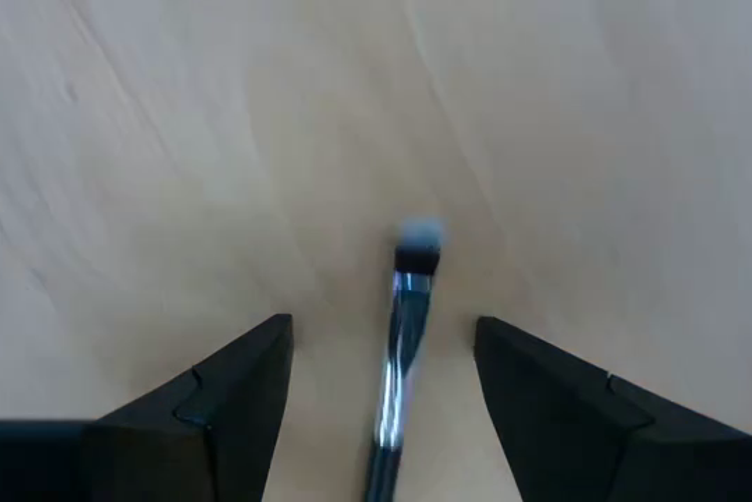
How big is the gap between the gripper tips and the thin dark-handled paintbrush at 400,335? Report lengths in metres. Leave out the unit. 0.005
